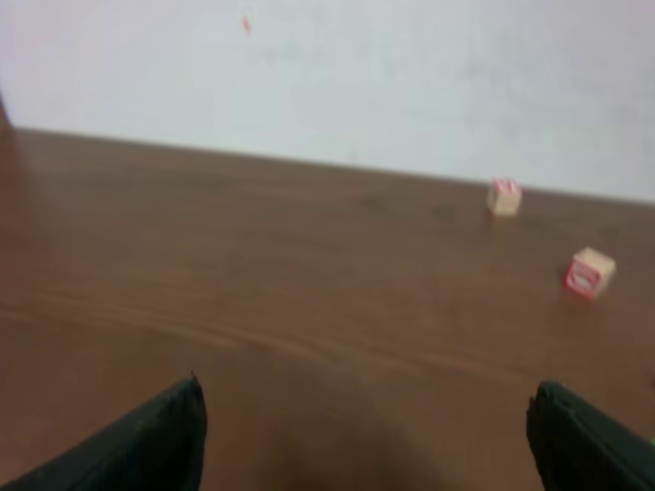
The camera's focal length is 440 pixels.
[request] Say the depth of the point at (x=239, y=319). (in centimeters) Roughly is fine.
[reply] 36
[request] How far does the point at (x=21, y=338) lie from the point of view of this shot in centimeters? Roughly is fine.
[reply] 33
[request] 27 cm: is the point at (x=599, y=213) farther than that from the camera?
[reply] yes
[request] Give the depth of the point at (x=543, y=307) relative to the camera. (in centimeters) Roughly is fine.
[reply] 38
